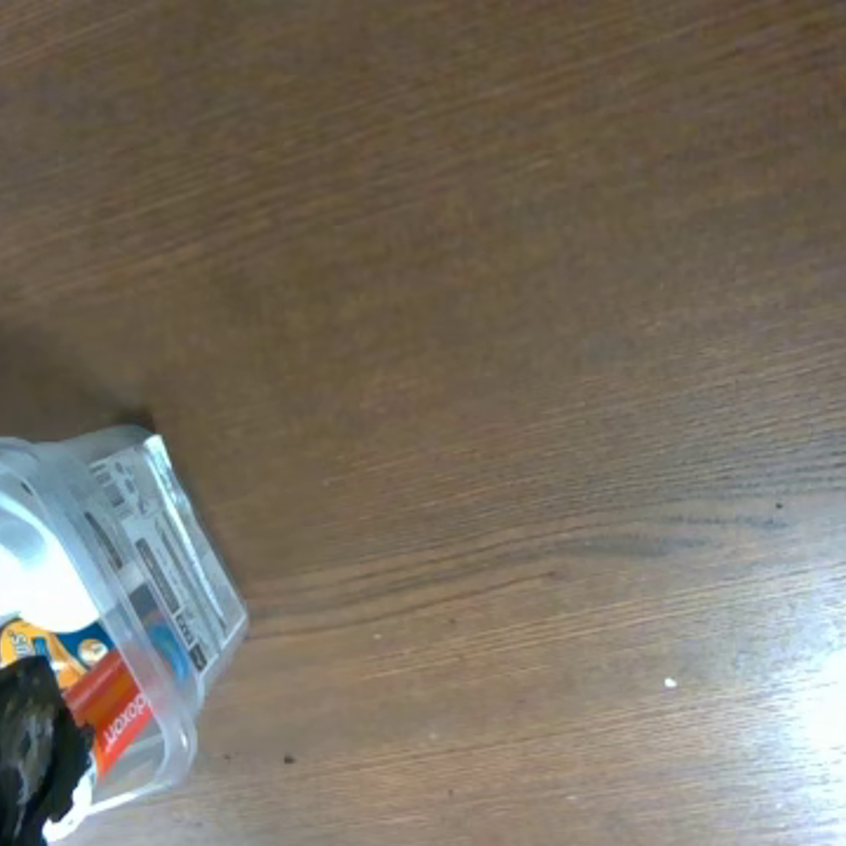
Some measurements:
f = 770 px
Give the along-axis distance from the fingertip plane to the container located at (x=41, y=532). 135 mm along the approach axis.
The container, left or right of the fingertips, and how much? About 126 mm to the left, I think.
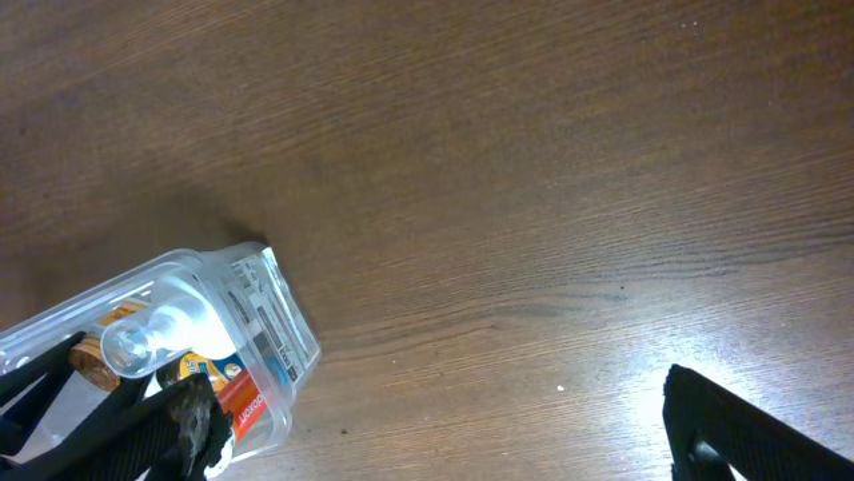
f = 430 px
Give the along-axis distance from the fingertip plane to the container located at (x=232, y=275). 163 mm along the approach axis.
The container, left or right of the fingertips, and how much? About 120 mm to the left, I think.
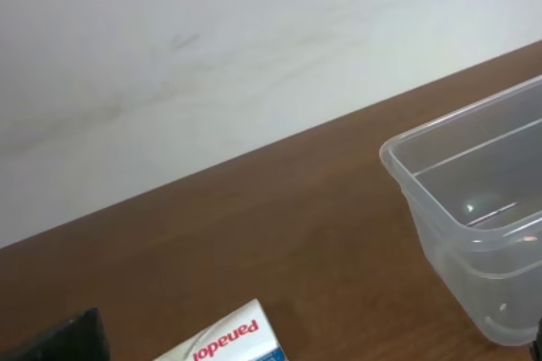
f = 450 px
Give the along-axis distance from the fingertip plane to the container located at (x=535, y=156). 232 mm along the approach axis.
The container located at (x=535, y=156), left or right of the fingertips, and how much? About 157 mm to the right, I think.
